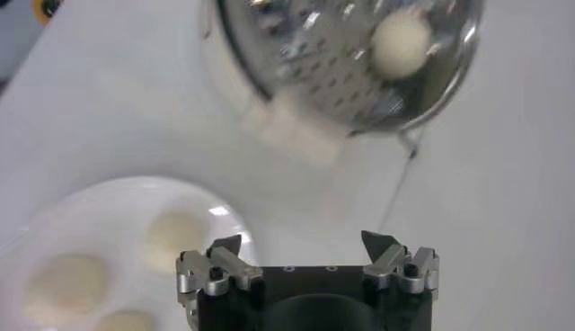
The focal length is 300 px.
Input: Order the spot at (x=535, y=199) and the spot at (x=106, y=285) by distance to the camera: which is closest?
Output: The spot at (x=106, y=285).
Input: Assess if the spot at (x=40, y=60) is at a larger distance from the camera than the spot at (x=247, y=213). Reply YES or NO.
Output: NO.
Input: Find the depth of the spot at (x=197, y=219).
Output: About 16.5 in.
